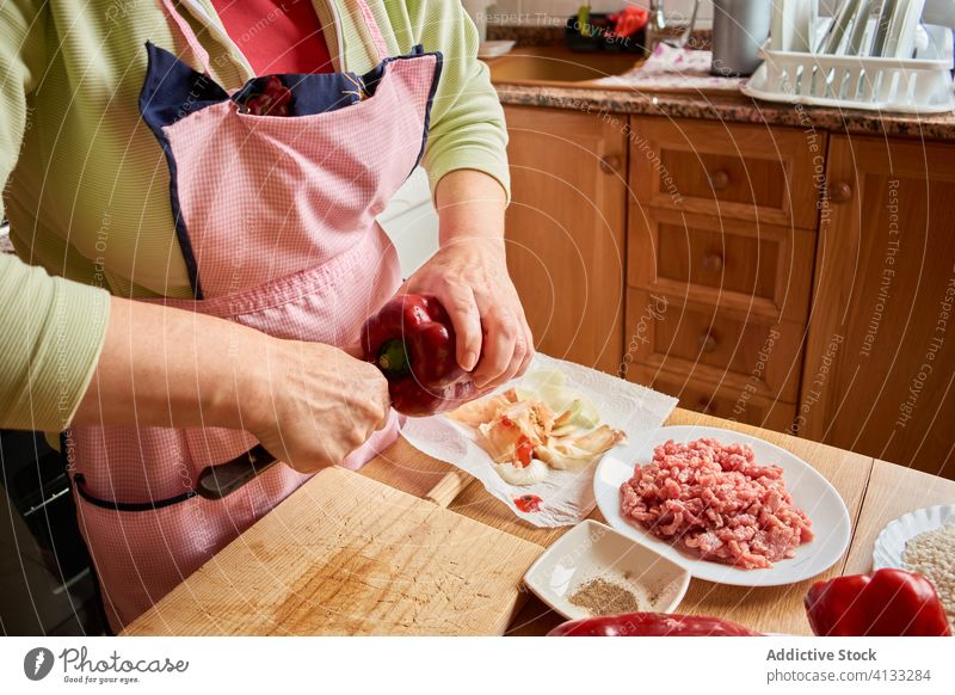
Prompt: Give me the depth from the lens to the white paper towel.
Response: About 1089 millimeters.

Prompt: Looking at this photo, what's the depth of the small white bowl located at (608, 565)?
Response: About 972 millimeters.

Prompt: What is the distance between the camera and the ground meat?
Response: About 1000 millimeters.

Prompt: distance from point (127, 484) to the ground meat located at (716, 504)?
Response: About 510 millimeters.

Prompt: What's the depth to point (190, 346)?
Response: About 852 millimeters.

